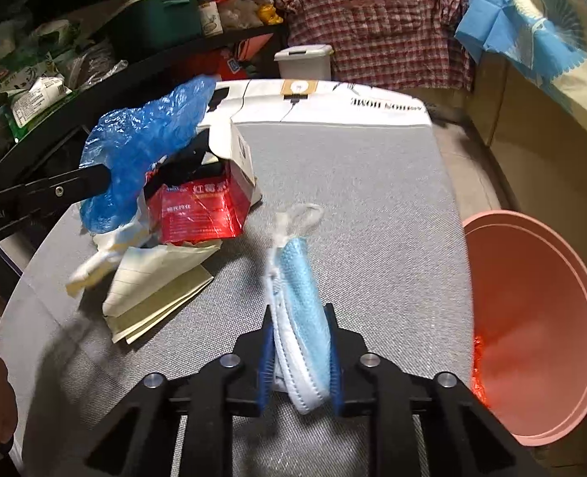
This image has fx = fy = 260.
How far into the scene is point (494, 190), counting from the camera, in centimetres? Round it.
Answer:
about 63cm
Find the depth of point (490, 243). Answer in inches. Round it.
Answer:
about 9in
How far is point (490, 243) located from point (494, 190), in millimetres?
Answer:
about 603mm
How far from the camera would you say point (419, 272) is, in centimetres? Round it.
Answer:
about 14cm
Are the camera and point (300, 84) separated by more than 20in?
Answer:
no
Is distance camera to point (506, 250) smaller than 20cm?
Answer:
no
